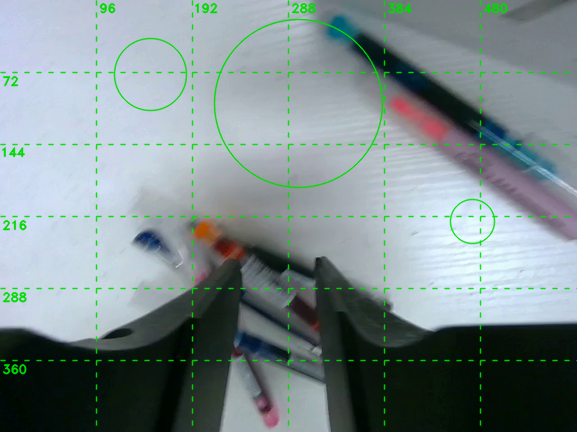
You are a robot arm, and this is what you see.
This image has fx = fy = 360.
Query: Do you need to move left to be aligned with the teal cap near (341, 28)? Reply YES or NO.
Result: NO
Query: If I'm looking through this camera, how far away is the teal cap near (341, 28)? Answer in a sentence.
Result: The depth of the teal cap near (341, 28) is 14.3 cm.
